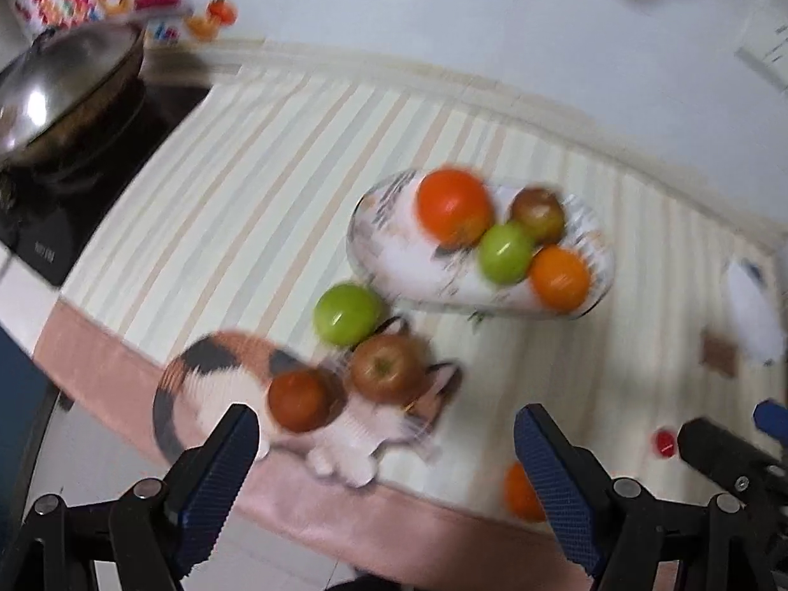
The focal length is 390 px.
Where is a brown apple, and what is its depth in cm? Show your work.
Position in the image: (386, 365)
Endpoints: (349, 370), (426, 370)
Span in pixels = 426 - 349 = 77 px
Physical span ~ 6.0 cm
Distance = focal length * physical span / span in pixels = 390 * 6.0 / 77 = 30.4 cm
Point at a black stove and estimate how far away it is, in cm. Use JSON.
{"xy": [75, 184], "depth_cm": 43.5}
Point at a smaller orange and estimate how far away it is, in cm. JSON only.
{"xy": [517, 491], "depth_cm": 27.2}
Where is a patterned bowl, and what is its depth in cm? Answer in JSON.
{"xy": [390, 250], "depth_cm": 39.0}
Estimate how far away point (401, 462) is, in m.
0.315
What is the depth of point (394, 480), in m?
0.309
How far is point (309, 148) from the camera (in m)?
0.460
